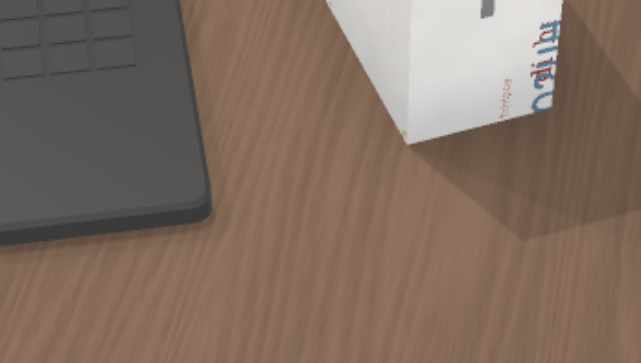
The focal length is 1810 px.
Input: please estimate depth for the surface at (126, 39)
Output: roughly 0.761 m
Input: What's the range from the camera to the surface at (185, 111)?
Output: roughly 0.729 m
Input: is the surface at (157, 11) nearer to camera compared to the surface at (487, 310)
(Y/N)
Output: N
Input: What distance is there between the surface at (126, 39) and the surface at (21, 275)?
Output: roughly 0.127 m
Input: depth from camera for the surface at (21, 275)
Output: roughly 0.682 m
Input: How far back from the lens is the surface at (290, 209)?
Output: roughly 0.705 m
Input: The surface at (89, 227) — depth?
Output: roughly 0.691 m
